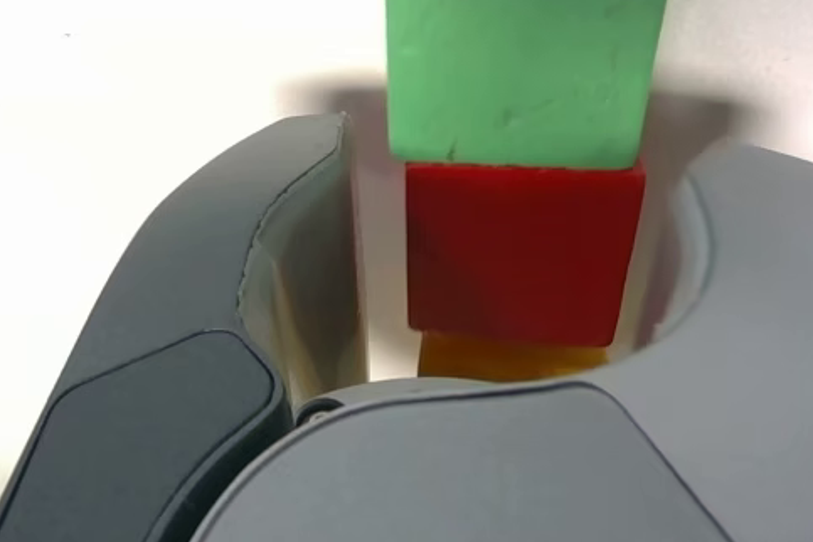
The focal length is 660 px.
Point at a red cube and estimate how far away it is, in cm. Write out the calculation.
Pixel: (520, 251)
Opposite edges: (408, 253), (630, 257)
Size in pixels = sqrt((630 - 408)^2 + (257 - 253)^2) = 222 px
Physical size: about 3.8 cm
Distance = focal length * physical size / size in pixels = 660 * 3.8 / 222 = 11.3 cm
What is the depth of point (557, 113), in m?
0.10
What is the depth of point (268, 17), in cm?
14.4
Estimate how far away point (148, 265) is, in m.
0.09
